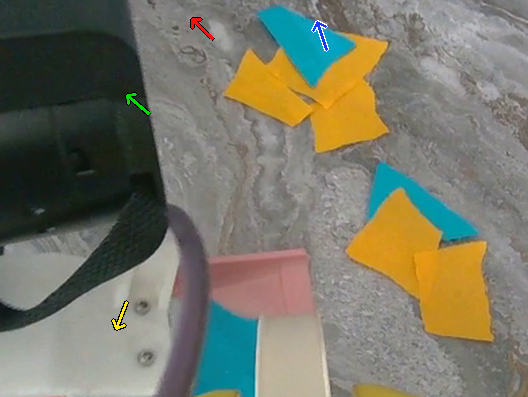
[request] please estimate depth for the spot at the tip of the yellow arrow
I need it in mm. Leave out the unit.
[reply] 184
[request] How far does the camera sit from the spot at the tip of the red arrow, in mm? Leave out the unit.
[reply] 389
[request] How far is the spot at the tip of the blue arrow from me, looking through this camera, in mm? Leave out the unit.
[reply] 378
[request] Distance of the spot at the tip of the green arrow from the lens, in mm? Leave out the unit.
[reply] 101
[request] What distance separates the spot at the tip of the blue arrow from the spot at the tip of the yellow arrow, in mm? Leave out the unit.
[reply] 273
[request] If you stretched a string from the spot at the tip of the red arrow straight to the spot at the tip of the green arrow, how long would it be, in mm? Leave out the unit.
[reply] 310
